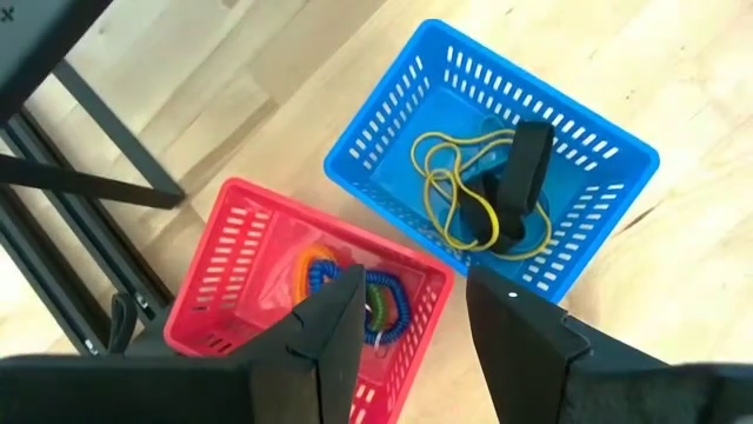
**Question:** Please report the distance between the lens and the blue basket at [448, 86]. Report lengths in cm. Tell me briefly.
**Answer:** From where the picture was taken, the blue basket at [448, 86] is about 27 cm away.

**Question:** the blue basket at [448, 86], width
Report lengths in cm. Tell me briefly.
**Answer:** Width-wise, the blue basket at [448, 86] comes in at 15 cm.

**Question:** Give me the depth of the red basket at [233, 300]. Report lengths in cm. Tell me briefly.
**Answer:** The range from the camera to the red basket at [233, 300] is 28 cm.

